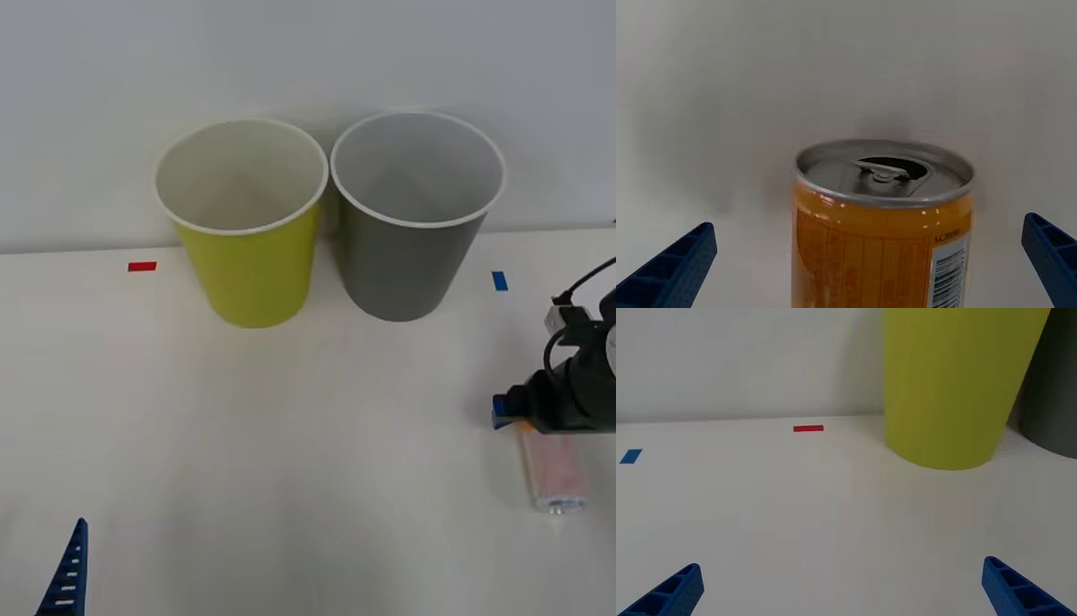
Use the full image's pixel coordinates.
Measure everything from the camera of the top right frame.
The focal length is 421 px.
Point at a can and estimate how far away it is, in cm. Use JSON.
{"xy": [882, 289], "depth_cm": 10.1}
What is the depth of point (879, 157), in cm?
14.2
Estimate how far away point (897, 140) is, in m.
0.146
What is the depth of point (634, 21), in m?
0.140
